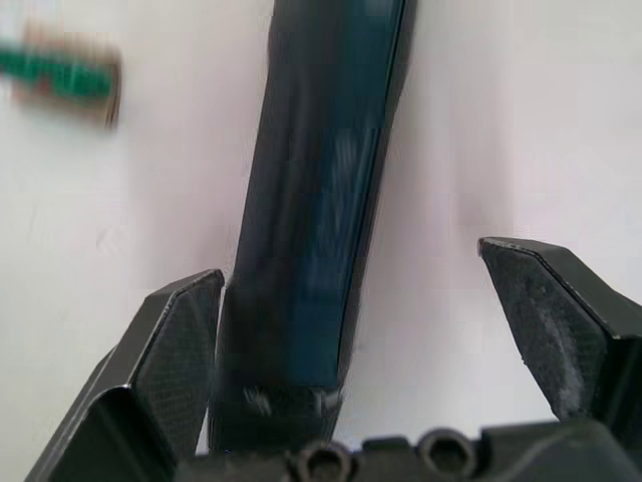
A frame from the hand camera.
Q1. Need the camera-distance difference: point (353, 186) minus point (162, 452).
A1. ~34 mm

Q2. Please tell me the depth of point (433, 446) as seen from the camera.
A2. ~60 mm

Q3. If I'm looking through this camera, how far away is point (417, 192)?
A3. ~127 mm

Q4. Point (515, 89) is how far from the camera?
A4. ~123 mm

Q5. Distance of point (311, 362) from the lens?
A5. ~99 mm

